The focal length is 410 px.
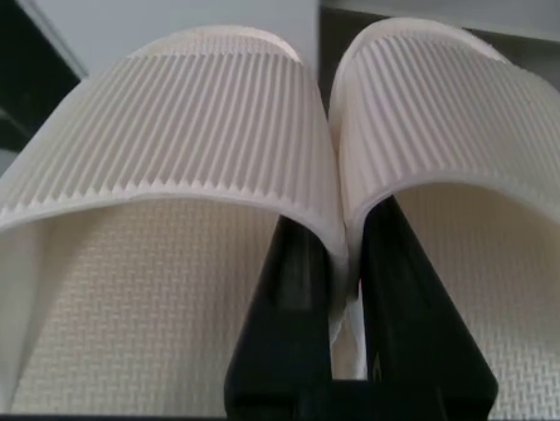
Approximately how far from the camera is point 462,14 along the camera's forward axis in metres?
0.44

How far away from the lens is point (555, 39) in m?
0.41

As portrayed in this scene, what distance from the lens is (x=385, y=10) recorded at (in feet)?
1.52

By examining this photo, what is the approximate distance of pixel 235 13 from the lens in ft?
1.17

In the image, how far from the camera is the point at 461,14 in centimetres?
44.4

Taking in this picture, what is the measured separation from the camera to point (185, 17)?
0.37 m
